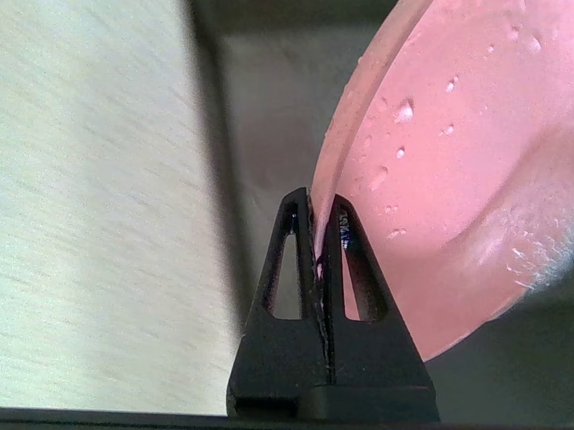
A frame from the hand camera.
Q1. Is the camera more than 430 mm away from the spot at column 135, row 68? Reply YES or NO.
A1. NO

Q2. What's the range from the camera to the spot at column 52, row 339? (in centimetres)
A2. Close to 24.4 cm.

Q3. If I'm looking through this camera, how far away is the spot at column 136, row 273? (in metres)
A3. Close to 0.250 m.

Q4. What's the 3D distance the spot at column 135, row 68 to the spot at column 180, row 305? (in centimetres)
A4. Roughly 15.5 cm.

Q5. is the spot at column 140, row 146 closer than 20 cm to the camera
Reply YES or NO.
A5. NO

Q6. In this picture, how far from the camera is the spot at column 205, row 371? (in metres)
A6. 0.268 m from the camera.

